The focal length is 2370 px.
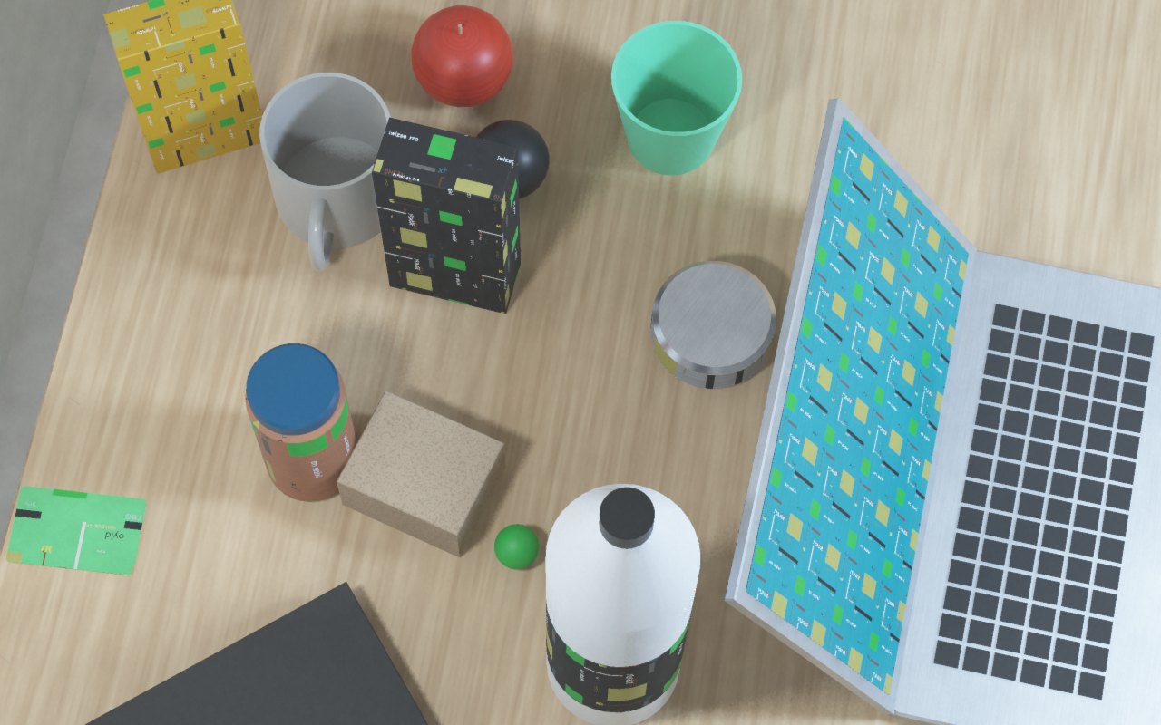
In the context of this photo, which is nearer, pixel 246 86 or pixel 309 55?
pixel 246 86

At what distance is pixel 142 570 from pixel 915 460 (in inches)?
20.48

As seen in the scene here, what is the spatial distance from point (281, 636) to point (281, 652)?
0.034ft

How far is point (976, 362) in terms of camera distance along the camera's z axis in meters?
1.633

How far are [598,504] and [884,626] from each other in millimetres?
299

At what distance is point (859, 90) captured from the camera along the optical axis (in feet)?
5.660

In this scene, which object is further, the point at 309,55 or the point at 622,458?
the point at 309,55

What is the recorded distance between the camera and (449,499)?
155.2cm

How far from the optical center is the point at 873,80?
1.728 metres

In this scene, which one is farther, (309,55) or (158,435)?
(309,55)

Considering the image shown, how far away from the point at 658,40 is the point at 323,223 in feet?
0.884

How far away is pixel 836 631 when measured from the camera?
148.3 centimetres

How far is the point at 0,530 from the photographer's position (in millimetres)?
2430

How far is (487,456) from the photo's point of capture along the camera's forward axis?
5.129ft

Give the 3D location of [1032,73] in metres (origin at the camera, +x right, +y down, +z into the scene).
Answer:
(0.330, -0.211, 1.732)

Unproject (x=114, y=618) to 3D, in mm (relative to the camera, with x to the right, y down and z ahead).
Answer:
(-308, 170, 1571)

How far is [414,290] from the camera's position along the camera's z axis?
1.657m

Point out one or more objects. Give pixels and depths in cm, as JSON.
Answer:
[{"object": "cup", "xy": [675, 93], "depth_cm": 171.1}, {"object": "box", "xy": [422, 473], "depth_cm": 155.8}]
